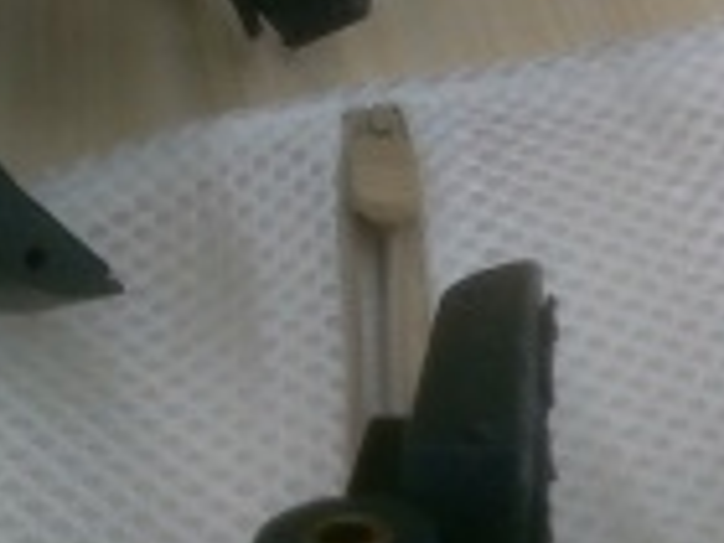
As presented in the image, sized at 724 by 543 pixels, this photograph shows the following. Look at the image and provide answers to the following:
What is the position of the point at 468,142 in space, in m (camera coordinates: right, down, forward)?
(0.018, -0.021, 0.185)

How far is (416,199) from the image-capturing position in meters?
0.18

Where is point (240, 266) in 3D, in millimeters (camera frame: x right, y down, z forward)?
(-18, -1, 179)

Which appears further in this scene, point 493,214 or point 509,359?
point 493,214

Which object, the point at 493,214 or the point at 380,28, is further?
the point at 380,28

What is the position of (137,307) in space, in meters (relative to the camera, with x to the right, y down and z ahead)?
(-0.033, 0.006, 0.178)

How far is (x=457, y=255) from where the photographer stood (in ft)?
0.57

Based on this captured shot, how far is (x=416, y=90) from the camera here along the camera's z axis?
19.2cm

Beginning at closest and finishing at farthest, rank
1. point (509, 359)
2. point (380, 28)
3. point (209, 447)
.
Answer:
1. point (509, 359)
2. point (209, 447)
3. point (380, 28)

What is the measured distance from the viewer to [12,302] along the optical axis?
6.13 inches

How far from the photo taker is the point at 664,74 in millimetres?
184

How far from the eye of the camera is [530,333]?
0.09 meters

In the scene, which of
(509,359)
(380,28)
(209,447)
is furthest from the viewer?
(380,28)

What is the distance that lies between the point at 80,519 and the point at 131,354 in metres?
0.03

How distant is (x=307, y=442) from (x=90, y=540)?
0.104ft

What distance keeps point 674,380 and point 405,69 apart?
0.07 m

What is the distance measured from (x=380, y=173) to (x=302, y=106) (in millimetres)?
21

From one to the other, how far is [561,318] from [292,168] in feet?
0.17

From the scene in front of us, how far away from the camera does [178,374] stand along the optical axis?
0.17 meters

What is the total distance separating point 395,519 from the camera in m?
0.07

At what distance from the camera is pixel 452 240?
17.5 cm

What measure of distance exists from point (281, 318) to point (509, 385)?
9.6 centimetres
